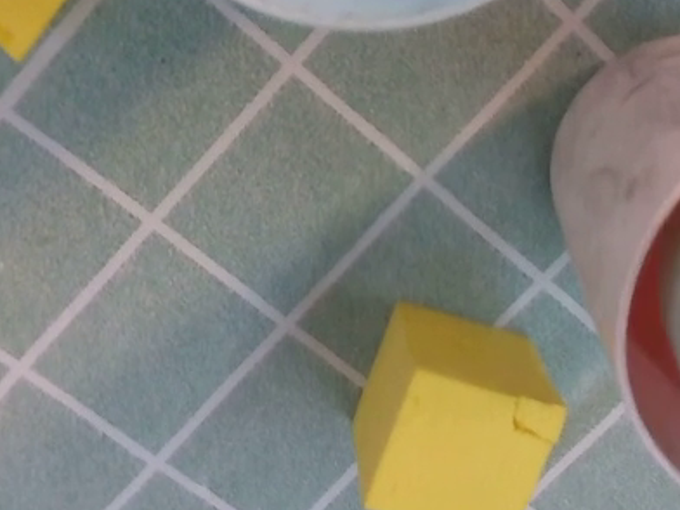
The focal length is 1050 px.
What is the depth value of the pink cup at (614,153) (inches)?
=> 7.3 inches.
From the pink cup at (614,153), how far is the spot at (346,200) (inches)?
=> 3.0 inches.
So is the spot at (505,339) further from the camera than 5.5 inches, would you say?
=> Yes.
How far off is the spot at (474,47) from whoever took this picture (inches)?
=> 9.2 inches.
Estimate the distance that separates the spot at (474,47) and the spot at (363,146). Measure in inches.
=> 1.3 inches.
